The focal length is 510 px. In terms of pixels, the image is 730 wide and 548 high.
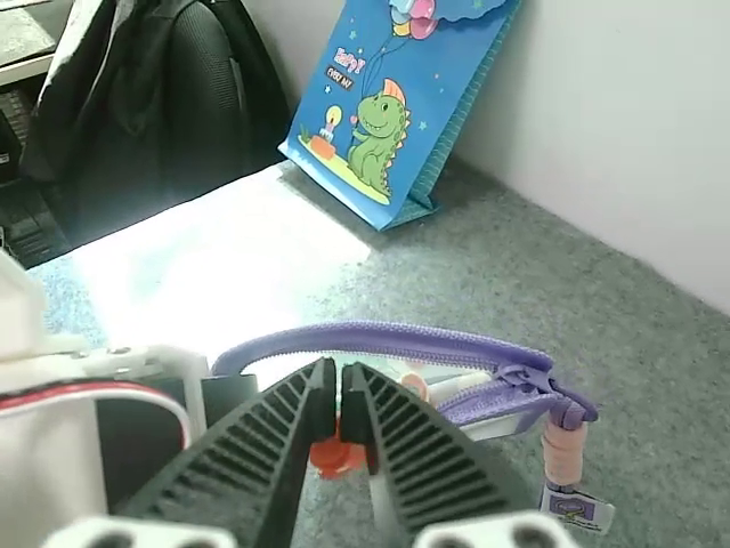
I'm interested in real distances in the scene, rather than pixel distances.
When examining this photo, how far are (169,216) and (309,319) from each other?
0.222 meters

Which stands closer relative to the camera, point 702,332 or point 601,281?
point 702,332

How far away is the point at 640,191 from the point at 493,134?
0.167 meters

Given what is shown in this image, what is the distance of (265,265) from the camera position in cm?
49.1

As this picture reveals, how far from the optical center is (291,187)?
57.7cm

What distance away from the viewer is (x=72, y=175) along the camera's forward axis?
82.5 centimetres

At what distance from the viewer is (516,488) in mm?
86

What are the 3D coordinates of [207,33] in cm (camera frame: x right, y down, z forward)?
(-22.7, -32.4, 69.5)

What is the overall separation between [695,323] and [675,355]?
4.1 centimetres

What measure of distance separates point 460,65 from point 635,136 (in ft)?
0.532

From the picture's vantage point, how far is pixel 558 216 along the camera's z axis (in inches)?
20.77

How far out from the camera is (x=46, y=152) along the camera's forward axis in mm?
815

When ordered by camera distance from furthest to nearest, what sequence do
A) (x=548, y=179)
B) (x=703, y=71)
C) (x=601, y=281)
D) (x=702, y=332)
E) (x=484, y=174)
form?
(x=484, y=174) > (x=548, y=179) > (x=601, y=281) > (x=702, y=332) > (x=703, y=71)

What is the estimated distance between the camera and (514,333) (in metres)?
0.424

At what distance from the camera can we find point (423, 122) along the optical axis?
0.487m

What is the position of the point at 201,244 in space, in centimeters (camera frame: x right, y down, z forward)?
(-17.5, -3.0, 51.7)

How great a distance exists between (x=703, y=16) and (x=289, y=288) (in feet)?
1.237

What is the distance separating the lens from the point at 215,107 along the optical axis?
0.709 m

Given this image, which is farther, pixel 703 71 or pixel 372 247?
pixel 372 247

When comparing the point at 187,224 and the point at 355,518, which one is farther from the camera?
the point at 187,224

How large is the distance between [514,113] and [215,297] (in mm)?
343

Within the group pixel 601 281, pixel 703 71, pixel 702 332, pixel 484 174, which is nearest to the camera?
pixel 703 71

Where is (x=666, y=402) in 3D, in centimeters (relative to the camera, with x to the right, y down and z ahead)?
(21.3, 9.3, 37.7)
